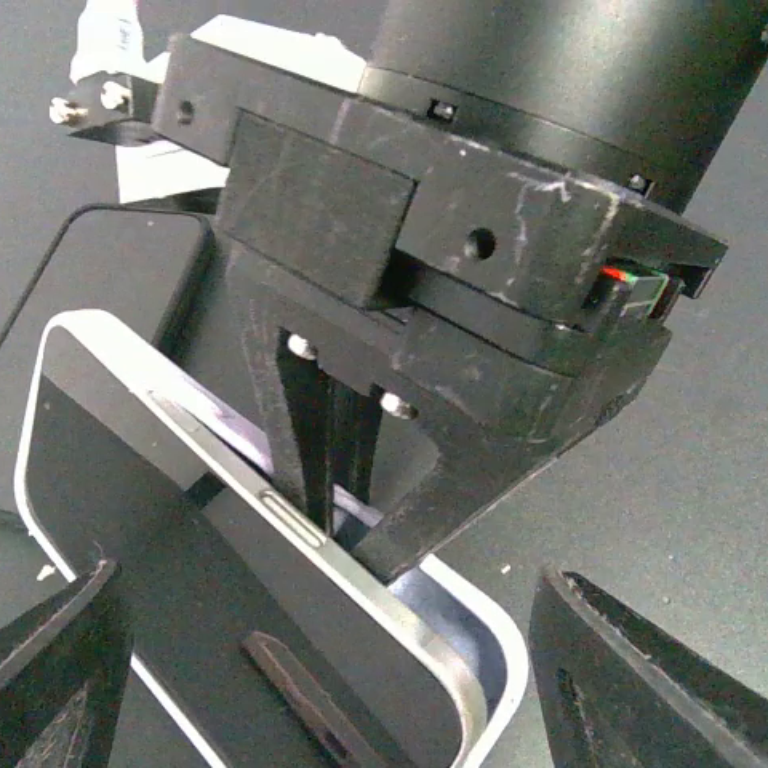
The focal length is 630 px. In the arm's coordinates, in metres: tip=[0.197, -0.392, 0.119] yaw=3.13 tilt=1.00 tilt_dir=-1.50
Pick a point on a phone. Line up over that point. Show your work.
Phone: pixel (284, 660)
Going straight down, the gripper lands at: (348, 634)
Gap right in the picture ≈ -0.017 m
Gap up in the picture ≈ -0.001 m
Picture right, in the arm's axes = (cos(yaw), sin(yaw)) = (cos(3.13), sin(3.13)) = (-1.000, 0.012)
Picture up, in the arm's axes = (-sin(yaw), cos(yaw)) = (-0.012, -1.000)
Move = gap right * picture right + gap up * picture up = -0.017 * (-1.000, 0.012) + (-0.001) * (-0.012, -1.000) = (0.017, 0.001) m
New position = tip + move = (0.197, -0.392) + (0.017, 0.001) = (0.214, -0.391) m
Length of the move = sqrt(0.017^2 + 0.001^2) = 0.017 m
Lined up already (within 0.02 m)? 0.017 < 0.02, so yes
